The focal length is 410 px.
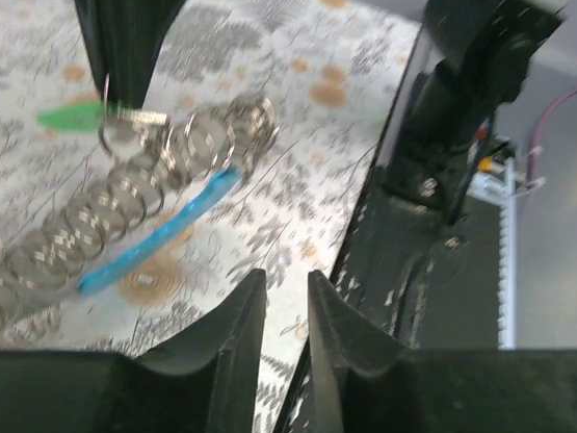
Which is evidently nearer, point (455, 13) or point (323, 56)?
point (455, 13)

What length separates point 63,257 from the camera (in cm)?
14.9

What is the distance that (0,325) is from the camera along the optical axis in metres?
0.15

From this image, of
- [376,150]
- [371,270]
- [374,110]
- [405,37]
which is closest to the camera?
[371,270]

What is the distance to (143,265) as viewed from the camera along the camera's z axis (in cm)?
26.5

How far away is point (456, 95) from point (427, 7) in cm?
7.2

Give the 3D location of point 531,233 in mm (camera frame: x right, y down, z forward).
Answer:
(211, 15, 344)

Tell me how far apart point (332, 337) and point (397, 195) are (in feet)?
0.89

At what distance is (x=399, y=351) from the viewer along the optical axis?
76mm

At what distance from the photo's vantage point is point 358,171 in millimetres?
357

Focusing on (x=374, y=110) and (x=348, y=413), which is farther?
(x=374, y=110)

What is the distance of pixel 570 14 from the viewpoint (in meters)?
0.54

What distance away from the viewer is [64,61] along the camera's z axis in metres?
0.38

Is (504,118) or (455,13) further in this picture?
(504,118)

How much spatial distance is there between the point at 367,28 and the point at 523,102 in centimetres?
21.2

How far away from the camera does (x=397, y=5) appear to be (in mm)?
617

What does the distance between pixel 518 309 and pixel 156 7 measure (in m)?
0.30

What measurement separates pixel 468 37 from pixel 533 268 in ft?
0.61

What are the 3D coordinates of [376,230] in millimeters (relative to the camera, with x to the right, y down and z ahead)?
(69, 11, 316)

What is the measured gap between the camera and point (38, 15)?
416 millimetres

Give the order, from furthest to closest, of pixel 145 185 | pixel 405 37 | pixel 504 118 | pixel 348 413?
pixel 405 37
pixel 504 118
pixel 145 185
pixel 348 413

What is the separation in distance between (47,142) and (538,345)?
1.294 feet

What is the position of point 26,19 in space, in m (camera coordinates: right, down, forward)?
(-0.261, -0.196, 0.409)
